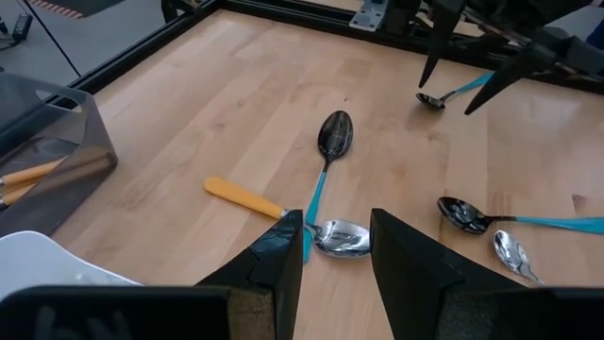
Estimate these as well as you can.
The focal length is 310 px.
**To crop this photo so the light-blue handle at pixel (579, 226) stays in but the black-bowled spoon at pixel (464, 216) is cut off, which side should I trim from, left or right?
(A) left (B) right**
A

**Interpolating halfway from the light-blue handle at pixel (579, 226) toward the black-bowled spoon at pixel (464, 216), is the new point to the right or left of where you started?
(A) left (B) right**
A

